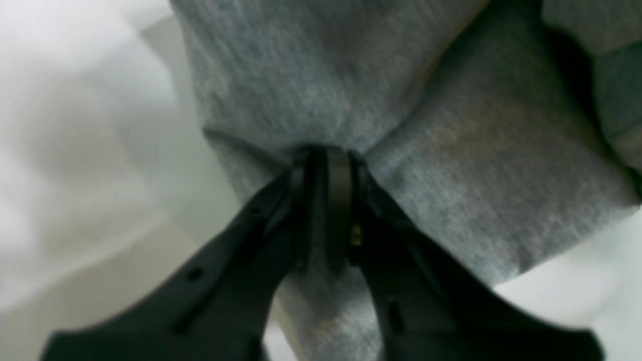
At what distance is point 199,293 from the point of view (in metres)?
0.055

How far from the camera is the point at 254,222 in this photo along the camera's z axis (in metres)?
0.076

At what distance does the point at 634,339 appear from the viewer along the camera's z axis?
6.09 inches

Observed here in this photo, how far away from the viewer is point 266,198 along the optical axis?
0.088m

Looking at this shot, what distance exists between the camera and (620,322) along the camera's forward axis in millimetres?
153

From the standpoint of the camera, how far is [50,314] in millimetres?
114

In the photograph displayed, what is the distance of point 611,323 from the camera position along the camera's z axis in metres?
0.152

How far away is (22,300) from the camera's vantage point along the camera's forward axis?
4.36 inches
